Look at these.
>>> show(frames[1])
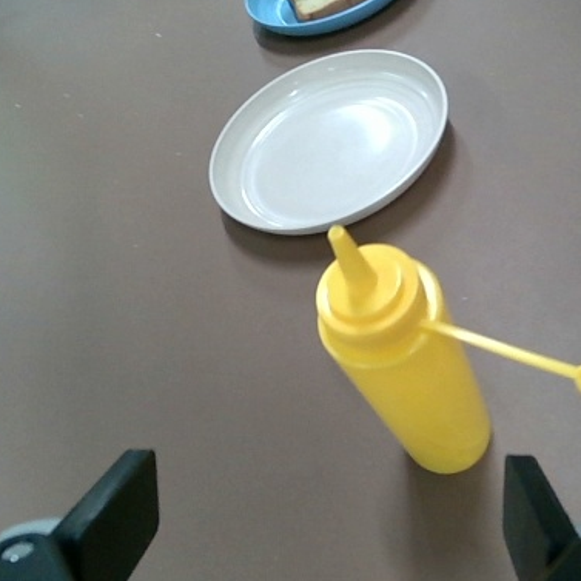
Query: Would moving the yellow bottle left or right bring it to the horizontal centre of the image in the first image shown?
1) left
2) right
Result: 1
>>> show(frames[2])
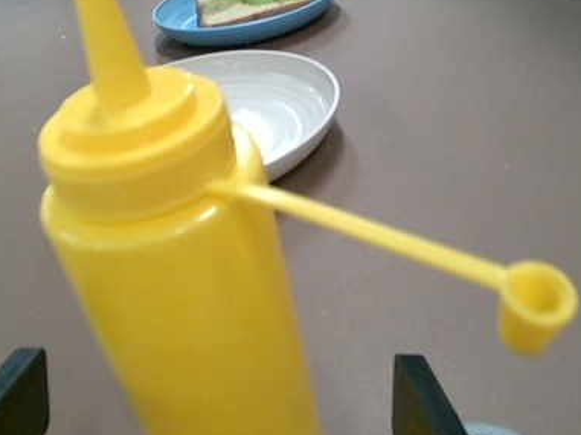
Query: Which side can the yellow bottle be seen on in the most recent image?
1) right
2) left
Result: 2
